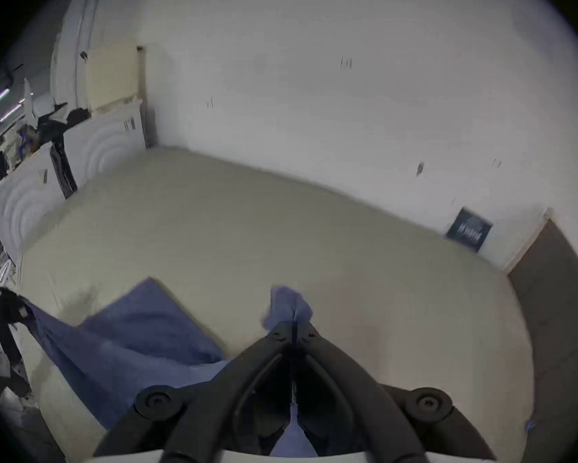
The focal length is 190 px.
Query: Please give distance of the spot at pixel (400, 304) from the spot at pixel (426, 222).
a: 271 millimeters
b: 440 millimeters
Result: b: 440 millimeters
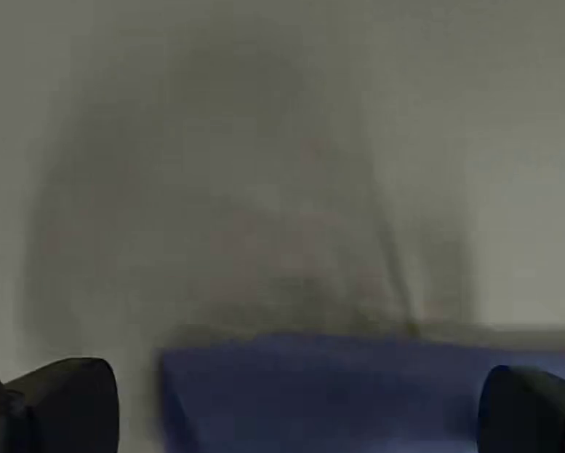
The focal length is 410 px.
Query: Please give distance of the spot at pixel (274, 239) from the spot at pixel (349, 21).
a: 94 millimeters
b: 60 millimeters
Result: a: 94 millimeters
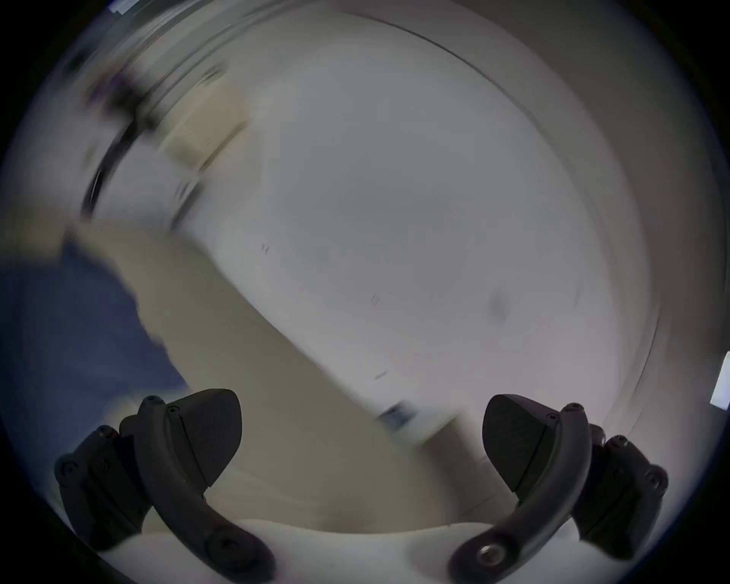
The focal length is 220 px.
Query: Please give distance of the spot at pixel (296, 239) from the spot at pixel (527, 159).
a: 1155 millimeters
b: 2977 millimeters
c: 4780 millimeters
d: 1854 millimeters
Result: d: 1854 millimeters
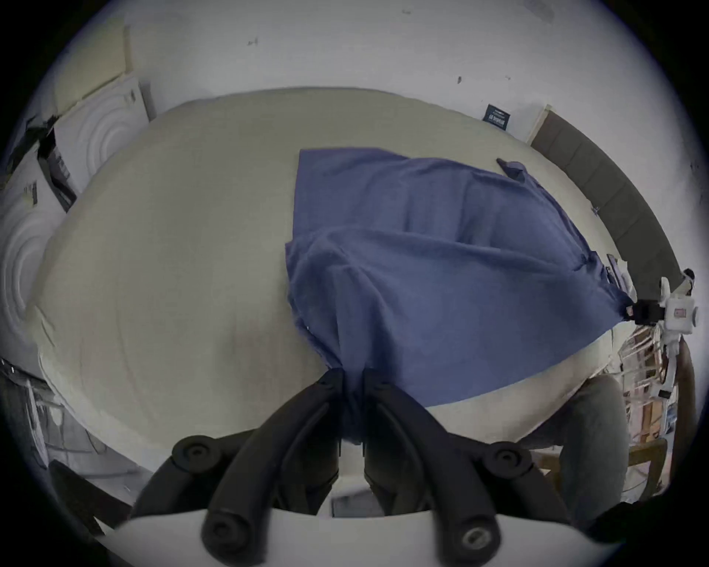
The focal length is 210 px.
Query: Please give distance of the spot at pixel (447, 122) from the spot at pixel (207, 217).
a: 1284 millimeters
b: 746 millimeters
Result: b: 746 millimeters
